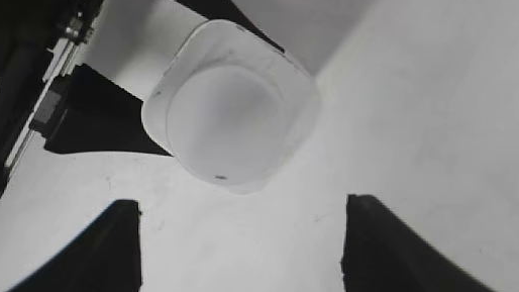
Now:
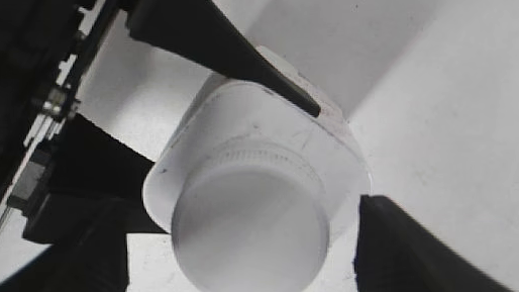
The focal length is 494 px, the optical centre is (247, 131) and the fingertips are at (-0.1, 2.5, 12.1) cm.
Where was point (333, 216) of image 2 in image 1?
[293, 123]
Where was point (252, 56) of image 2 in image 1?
[227, 0]
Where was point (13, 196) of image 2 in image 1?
[34, 121]
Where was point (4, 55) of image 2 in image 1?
out of view
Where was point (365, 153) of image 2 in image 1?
[324, 101]
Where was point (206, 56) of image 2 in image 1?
out of view
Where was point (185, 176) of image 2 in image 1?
[175, 88]
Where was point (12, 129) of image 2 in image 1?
[39, 53]
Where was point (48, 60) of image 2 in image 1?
out of view
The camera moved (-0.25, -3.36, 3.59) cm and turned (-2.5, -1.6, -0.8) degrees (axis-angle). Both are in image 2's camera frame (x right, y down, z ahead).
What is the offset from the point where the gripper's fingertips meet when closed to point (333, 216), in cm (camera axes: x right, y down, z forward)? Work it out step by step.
Match in image 1: (293, 123)
Lens distortion: small
Without the rotation = (293, 123) rotated by (2.5, 1.6, 0.8) degrees = (307, 102)
Shift in y = 102 - 216 = -114 px
Pixels from centre = 102 - 131 = -29 px
Depth = (focal length × move down - pixels from centre × move ahead) / shift = (494 × (-3.36) - (-29) × 3.59) / (-114) = (-1659.84 - (-104.11)) / (-114) = -1555.73 / (-114) = 13.6 cm
Right of the camera = (x - centre x) × depth / focal length = (333 - 247) × 13.6 / 494 = 2.4 cm
Down from the camera = (y - centre y) × depth / focal length = (216 - 131) × 13.6 / 494 = 2.3 cm
From the fingertips = (right, down, depth) - fingertips = (2.4, 2.3, 13.6) - (-0.1, 2.5, 12.1) = (2.5, -0.2, 1.5) cm
Between the fingers? maybe
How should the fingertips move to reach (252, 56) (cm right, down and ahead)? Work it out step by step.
Match in image 1: (227, 0)
Lens distortion: small
Without the rotation = (227, 0) rotated by (2.5, 1.6, 0.8) degrees = (243, -23)
Shift in y = -23 - 56 = -79 px
Pixels from centre = -23 - 131 = -154 px
Depth = (focal length × move down - pixels from centre × move ahead) / shift = (494 × (-3.36) - (-154) × 3.59) / (-79) = (-1659.84 - (-552.86)) / (-79) = -1106.98 / (-79) = 14.0 cm
Right of the camera = (x - centre x) × depth / focal length = (252 - 247) × 14.0 / 494 = 0.1 cm
Down from the camera = (y - centre y) × depth / focal length = (56 - 131) × 14.0 / 494 = -2.1 cm
From the fingertips = (right, down, depth) - fingertips = (0.1, -2.1, 14.0) - (-0.1, 2.5, 12.1) = (0.2, -4.6, 1.9) cm
Between the fingers? no
